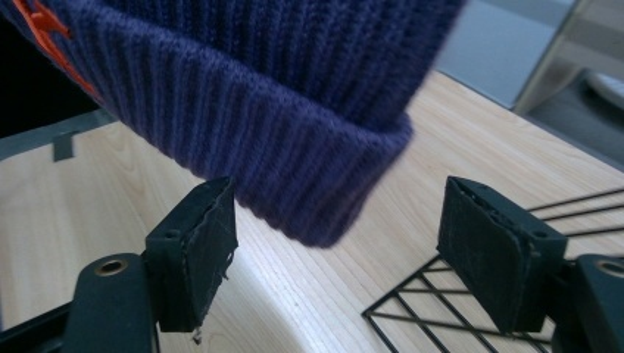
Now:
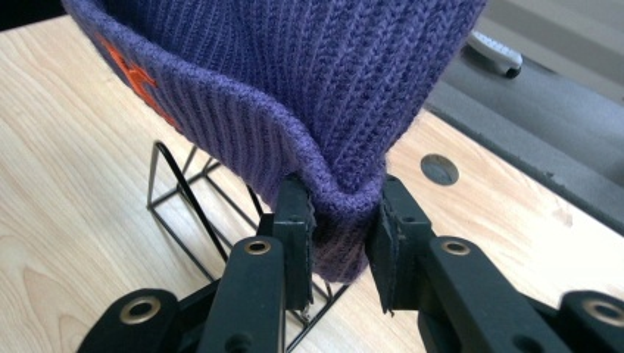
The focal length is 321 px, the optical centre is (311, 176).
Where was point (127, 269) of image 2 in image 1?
out of view
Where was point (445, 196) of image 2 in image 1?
out of view
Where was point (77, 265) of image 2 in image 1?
out of view
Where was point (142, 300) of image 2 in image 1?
on the gripper
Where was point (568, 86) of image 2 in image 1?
out of view
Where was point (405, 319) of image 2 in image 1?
out of view
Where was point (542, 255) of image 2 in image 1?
out of view
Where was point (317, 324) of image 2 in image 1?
out of view
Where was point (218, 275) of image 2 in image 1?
out of view
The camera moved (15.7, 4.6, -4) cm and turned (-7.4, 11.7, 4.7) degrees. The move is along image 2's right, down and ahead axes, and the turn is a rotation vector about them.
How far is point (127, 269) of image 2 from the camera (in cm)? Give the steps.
In image 1: out of view, so can't triangulate
Depth by eye ≈ 28.0 cm
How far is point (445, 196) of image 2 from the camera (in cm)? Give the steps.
In image 1: out of view, so can't triangulate
Depth by eye ≈ 37.5 cm
